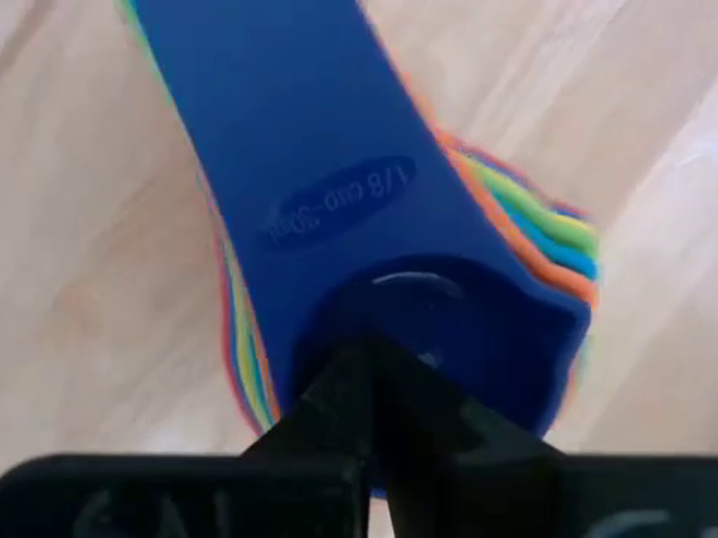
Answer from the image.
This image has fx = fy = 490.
**Question:** Which object lies further away from the lens, pixel (633,38) or pixel (250,73)?
**Answer:** Pixel (633,38).

**Question:** How long would a straight line from pixel (106,398) to pixel (349,203) be in cm? A rough figure will do. Write numbers in words.
**Answer:** Ten centimetres.

**Question:** Given pixel (349,203) and pixel (180,286), return the one farther from the camera.
**Answer:** Pixel (180,286).

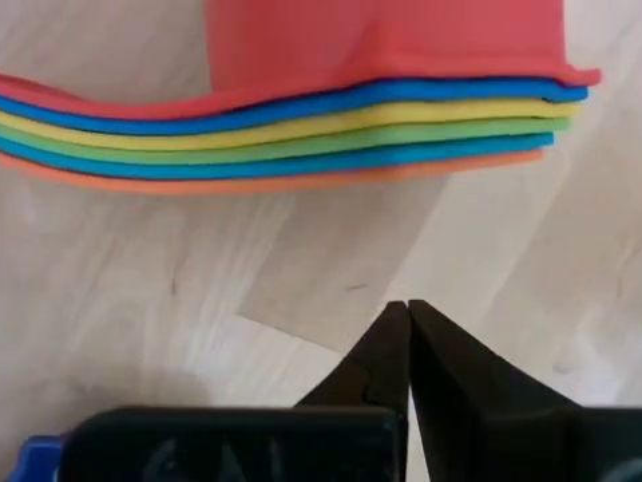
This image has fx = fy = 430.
**Question:** Which object lies further away from the lens, pixel (503,221) or pixel (76,86)?
**Answer:** Pixel (503,221).

**Question:** How long would a straight line from pixel (503,221) to pixel (110,402) be in cm? A rough figure will do. Write numbers in words.
**Answer:** Sixteen centimetres.

**Question:** Given pixel (194,230) and pixel (603,356), return the one farther from the camera.
**Answer:** Pixel (603,356).

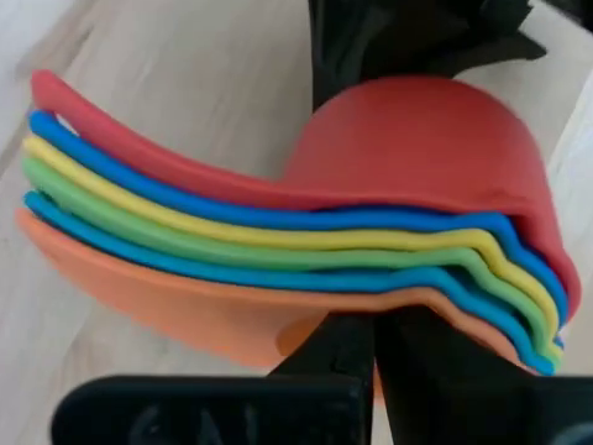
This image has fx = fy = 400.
**Question:** Which object lies further away from the lens, pixel (192,21) or pixel (426,272)?
**Answer:** Pixel (192,21).

**Question:** How long would a straight line from pixel (63,287) to pixel (298,385) be in cm? A rough figure will do. Write numbers in words.
**Answer:** Fourteen centimetres.

**Question:** Given pixel (519,97) and pixel (63,287), return the one farther from the camera.
**Answer:** Pixel (519,97).

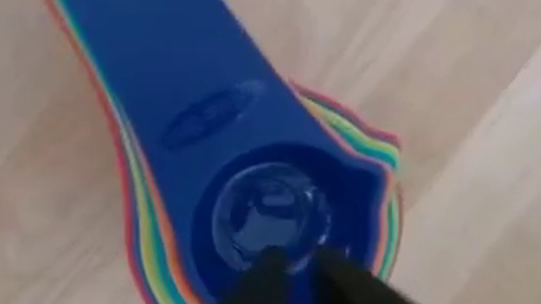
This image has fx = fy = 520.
**Question:** Which object lies further away from the lens, pixel (85,183) or pixel (335,266)?
**Answer:** Pixel (85,183).

**Question:** How long would a straight line from pixel (154,229) to pixel (85,183) be in cm? A rough figure will do. Write numbers in words.
**Answer:** Seven centimetres.

**Question:** Given pixel (180,135) and pixel (119,301), return the one farther from the camera.
**Answer:** Pixel (119,301).

